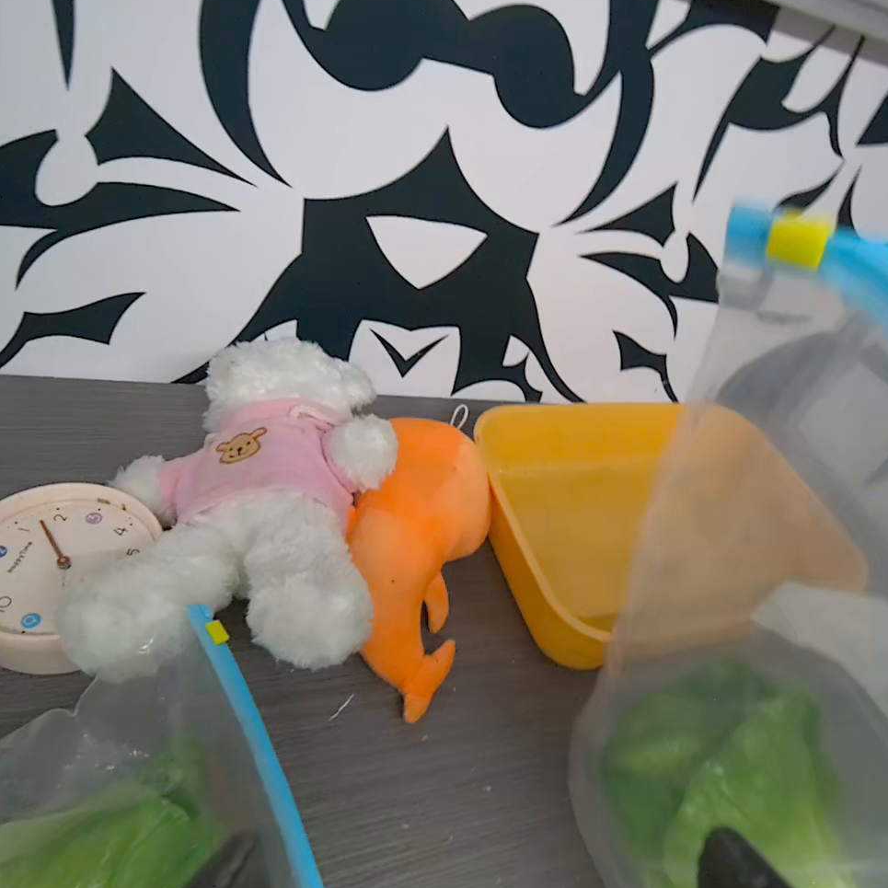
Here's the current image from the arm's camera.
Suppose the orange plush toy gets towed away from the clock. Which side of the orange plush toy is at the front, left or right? right
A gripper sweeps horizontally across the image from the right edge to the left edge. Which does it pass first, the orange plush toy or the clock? the orange plush toy
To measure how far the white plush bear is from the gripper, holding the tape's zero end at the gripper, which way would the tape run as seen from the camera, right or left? left
